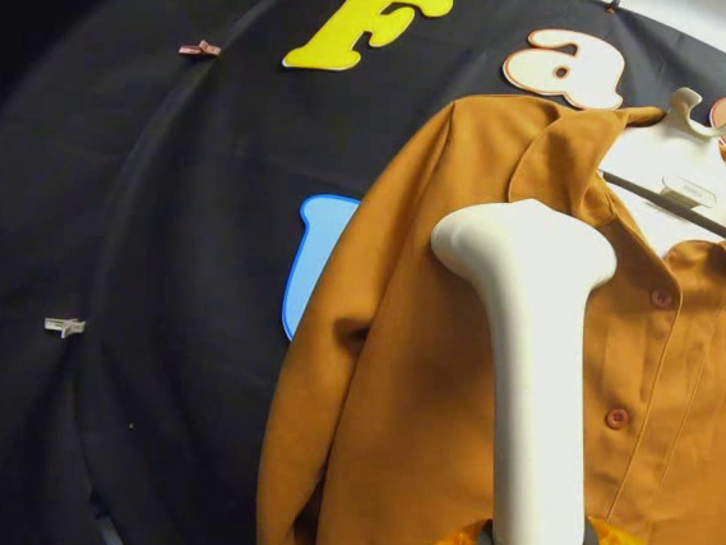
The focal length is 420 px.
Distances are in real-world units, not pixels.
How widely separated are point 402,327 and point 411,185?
11.7cm

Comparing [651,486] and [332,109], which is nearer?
[651,486]

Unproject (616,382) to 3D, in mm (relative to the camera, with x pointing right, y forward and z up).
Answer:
(164, 227, -82)

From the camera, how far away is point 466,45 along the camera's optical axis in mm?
721

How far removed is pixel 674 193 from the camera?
0.249 m

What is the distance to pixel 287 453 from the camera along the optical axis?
0.277m

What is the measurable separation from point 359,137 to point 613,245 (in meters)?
0.580

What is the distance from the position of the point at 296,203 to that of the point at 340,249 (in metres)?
0.460

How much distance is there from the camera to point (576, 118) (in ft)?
0.885

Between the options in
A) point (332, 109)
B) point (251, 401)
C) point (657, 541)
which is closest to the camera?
point (657, 541)

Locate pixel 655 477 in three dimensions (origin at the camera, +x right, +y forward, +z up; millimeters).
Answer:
(193, 204, -165)

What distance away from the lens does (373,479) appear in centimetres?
25.8

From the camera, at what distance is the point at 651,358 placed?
22.4cm

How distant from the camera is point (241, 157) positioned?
77.2 centimetres

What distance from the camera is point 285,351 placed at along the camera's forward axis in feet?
2.265

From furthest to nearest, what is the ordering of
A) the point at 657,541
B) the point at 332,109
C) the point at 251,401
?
1. the point at 332,109
2. the point at 251,401
3. the point at 657,541

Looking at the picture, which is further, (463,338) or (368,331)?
(368,331)

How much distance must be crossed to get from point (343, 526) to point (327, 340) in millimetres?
156

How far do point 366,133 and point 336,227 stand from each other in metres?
0.206

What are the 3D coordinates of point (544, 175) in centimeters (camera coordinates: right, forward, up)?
(11.7, 26.2, 8.0)

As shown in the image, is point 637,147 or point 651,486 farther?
point 637,147

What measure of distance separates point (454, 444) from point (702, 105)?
0.878 m

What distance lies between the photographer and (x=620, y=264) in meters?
0.240
